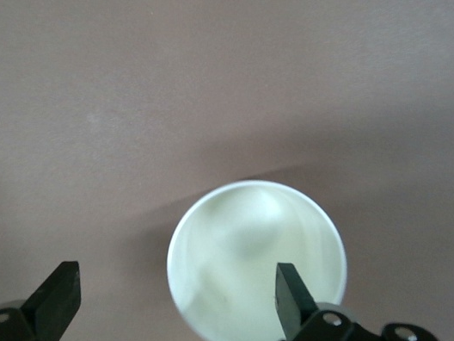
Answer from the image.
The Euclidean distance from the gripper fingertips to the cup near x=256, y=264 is 7.5 cm.
